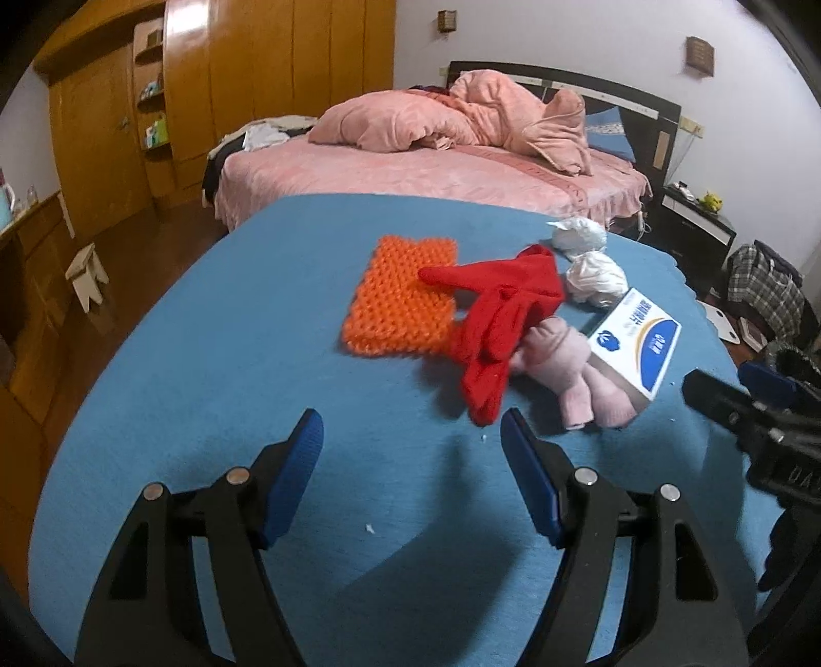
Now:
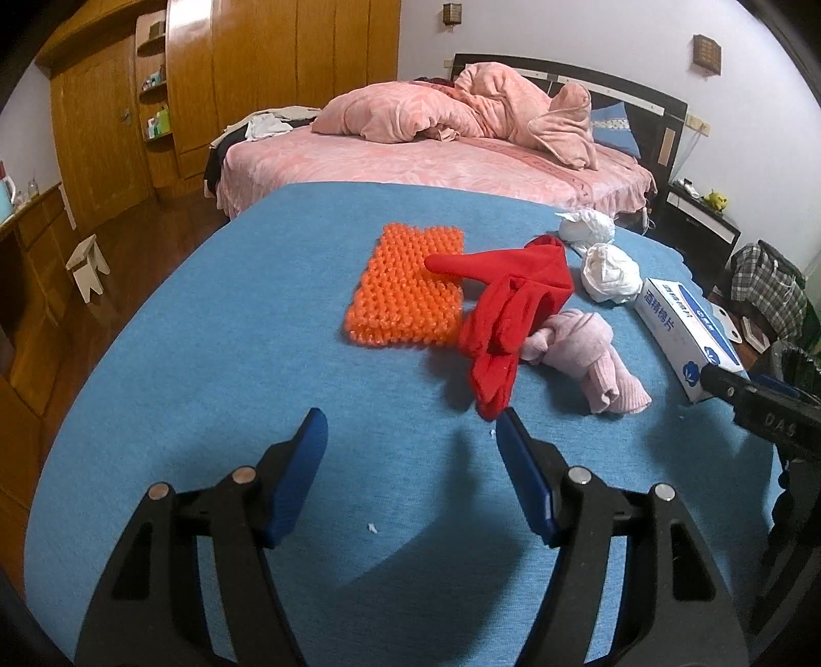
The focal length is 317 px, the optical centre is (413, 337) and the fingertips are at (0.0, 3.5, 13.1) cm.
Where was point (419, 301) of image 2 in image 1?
[413, 312]
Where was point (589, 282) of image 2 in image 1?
[580, 290]
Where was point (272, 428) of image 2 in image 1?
[272, 435]
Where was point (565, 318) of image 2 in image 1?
[553, 328]
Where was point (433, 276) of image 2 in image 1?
[427, 287]
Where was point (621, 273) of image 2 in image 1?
[611, 281]
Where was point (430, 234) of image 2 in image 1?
[424, 245]
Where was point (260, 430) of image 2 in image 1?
[260, 437]
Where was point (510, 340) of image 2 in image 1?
[500, 348]
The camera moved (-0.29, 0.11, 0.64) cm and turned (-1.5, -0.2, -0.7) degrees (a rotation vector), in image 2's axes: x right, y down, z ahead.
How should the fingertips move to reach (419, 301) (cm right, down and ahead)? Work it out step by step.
Match in image 1: (413, 312)
Lens distortion: small
Without the rotation = (413, 312) rotated by (1.5, 0.2, 0.7) degrees = (414, 304)
Disparity in x = 414 - 419 = -5 px, too small to triangulate
Depth ~ 18.5 cm
Right of the camera = (x - centre x) * depth / focal length = (419 - 413) * 18.5 / 317 = 0.4 cm
Down from the camera = (y - centre y) * depth / focal length = (301 - 337) * 18.5 / 317 = -2.1 cm
From the fingertips = (right, down, depth) - fingertips = (0.4, -2.1, 18.5) - (0.0, 3.5, 13.1) = (0.4, -5.6, 5.4) cm
Would the fingertips close on that exact spot? no
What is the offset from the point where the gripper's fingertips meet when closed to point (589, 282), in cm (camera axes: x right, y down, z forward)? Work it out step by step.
Match in image 1: (580, 290)
Lens distortion: too large to triangulate
Depth ~ 21.9 cm
Right of the camera ~ 13.9 cm
Down from the camera ~ -4.3 cm
From the fingertips = (right, down, depth) - fingertips = (13.9, -4.3, 21.9) - (0.0, 3.5, 13.1) = (13.9, -7.8, 8.8) cm
Would the fingertips close on that exact spot? no
